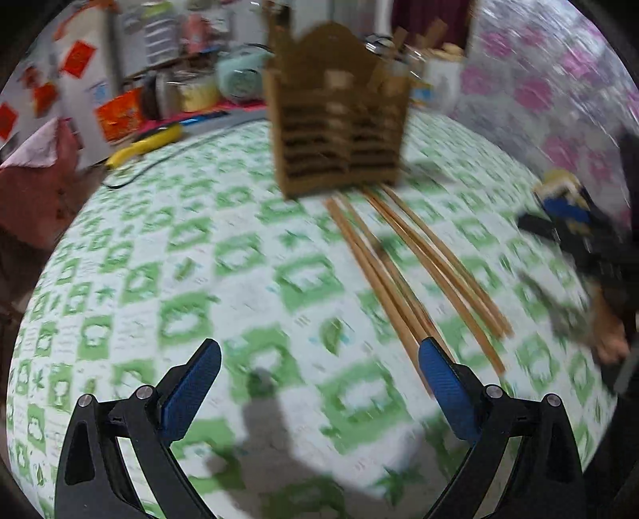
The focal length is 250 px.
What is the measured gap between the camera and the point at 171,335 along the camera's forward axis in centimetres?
14.2

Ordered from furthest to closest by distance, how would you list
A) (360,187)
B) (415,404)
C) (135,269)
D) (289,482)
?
(360,187) → (135,269) → (415,404) → (289,482)

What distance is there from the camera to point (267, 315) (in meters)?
0.158

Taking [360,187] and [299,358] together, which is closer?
[299,358]

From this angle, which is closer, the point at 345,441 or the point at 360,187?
the point at 345,441

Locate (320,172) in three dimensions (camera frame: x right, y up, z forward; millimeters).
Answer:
(0, 104, 240)

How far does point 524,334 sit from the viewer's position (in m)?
0.143

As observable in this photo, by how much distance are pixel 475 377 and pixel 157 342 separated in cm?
18.3

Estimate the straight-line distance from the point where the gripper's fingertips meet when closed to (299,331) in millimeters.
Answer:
24

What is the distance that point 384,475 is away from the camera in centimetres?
9.1

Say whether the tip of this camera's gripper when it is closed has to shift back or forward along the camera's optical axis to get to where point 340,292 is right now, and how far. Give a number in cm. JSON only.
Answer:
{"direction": "forward", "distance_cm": 4.2}

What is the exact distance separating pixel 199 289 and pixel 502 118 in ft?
2.712

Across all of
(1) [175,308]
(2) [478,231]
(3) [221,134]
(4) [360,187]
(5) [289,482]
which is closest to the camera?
(5) [289,482]

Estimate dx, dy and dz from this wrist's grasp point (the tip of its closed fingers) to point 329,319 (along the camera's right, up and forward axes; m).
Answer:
(0.006, 0.004, 0.027)

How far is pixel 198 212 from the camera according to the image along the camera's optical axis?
0.774 feet

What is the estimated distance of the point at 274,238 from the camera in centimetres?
20.9

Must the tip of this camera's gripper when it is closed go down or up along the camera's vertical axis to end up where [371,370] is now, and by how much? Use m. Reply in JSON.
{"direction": "down", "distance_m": 0.023}

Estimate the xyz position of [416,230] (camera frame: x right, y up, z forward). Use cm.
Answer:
(9.2, 4.1, 22.2)

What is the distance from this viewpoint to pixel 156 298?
16.2 cm

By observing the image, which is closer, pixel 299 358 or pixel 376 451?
pixel 376 451

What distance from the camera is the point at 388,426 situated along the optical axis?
0.111 metres

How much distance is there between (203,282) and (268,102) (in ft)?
0.604

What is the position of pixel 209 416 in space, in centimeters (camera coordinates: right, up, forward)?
(-6.2, -8.1, 11.0)

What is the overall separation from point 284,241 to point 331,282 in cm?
5.9

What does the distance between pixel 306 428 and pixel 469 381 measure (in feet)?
0.277

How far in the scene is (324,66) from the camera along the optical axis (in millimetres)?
198

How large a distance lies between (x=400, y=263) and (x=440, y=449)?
0.461 feet
